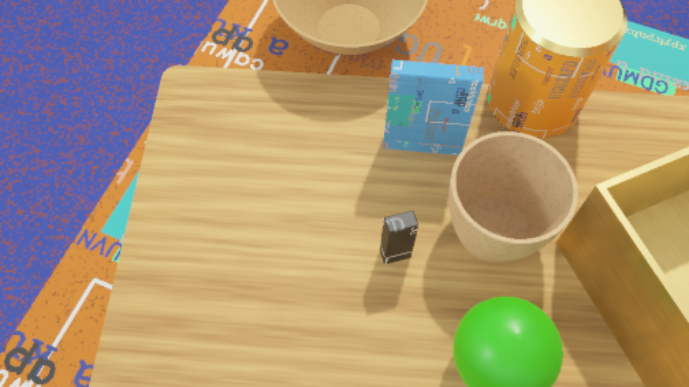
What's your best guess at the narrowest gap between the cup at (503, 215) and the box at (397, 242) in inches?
1.0 inches

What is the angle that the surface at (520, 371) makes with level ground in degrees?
35°

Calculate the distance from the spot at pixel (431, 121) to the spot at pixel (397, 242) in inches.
3.7 inches

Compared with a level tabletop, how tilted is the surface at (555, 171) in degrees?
86°

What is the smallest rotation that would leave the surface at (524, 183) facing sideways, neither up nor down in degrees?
15°

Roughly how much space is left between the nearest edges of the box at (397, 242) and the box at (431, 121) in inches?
3.1 inches

